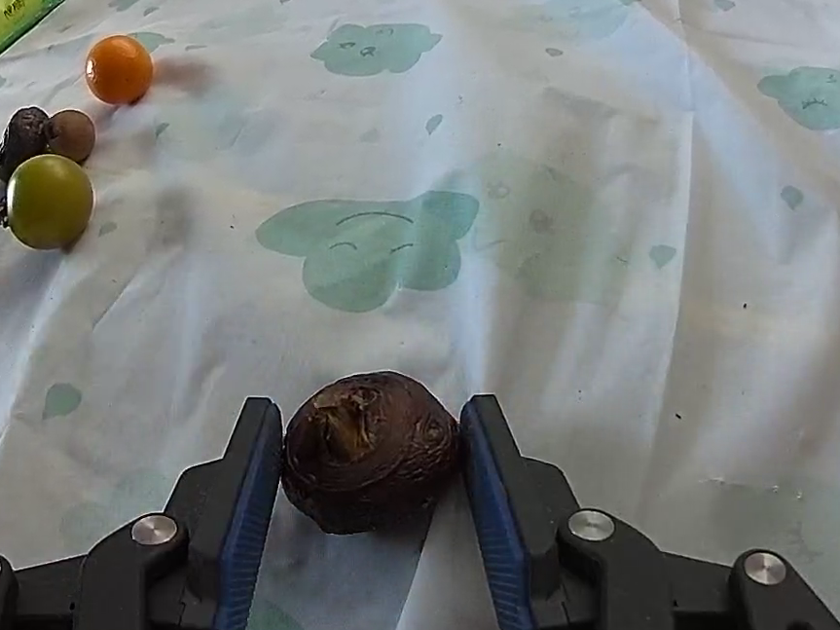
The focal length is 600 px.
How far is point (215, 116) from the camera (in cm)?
24.4
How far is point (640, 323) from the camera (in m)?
0.13
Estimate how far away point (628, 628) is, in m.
0.06
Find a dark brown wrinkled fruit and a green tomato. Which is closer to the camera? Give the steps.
Dark brown wrinkled fruit: at (370, 446), depth: about 10.7 cm
Green tomato: at (51, 192), depth: about 19.4 cm
Depths: 10.7 < 19.4
Closer to the camera: dark brown wrinkled fruit
